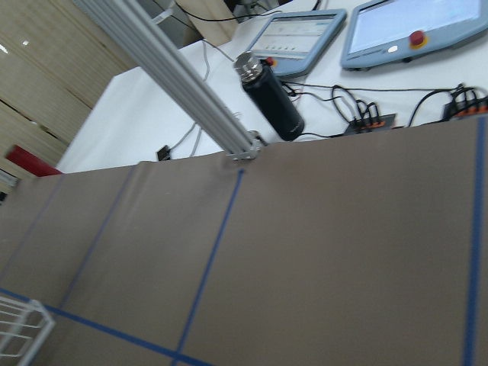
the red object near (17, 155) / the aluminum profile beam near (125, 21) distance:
1064 millimeters.
